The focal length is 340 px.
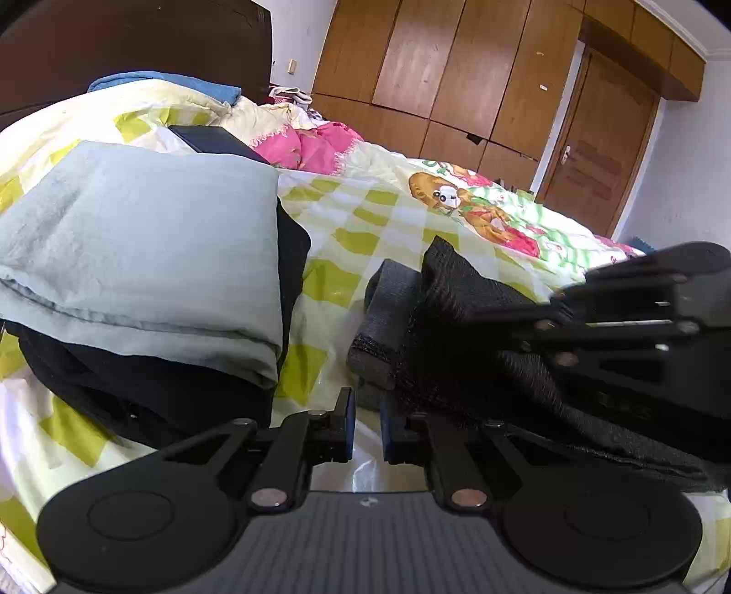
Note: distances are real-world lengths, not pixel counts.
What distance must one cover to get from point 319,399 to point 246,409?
0.057 meters

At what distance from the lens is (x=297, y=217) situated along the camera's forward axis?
1.368 ft

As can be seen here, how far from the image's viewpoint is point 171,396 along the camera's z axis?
147 mm

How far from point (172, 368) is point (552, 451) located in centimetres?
16.5

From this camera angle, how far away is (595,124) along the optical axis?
2.101 m

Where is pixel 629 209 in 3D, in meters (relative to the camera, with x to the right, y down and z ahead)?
(2.404, -0.997, 2.366)

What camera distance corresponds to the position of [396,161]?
2.901 ft

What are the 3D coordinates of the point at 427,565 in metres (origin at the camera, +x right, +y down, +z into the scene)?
(0.009, 0.039, 0.042)

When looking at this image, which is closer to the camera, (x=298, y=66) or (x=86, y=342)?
(x=86, y=342)

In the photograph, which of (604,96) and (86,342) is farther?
(604,96)

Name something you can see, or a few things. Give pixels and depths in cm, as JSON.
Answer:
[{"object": "checked bed sheet", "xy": [366, 220], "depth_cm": 48.7}, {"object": "dark flat box", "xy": [215, 140], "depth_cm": 54.6}, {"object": "wooden wardrobe", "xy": [457, 69], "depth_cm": 175.8}, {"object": "folded pale green garment", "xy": [151, 256], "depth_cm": 16.9}]

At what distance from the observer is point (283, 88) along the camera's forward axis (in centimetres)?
126.3

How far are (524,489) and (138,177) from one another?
296 millimetres

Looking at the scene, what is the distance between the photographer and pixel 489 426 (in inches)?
3.56

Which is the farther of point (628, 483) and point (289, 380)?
point (289, 380)

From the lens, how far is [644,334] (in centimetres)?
8.7

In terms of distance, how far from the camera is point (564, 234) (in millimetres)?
917

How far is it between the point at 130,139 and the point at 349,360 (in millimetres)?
463
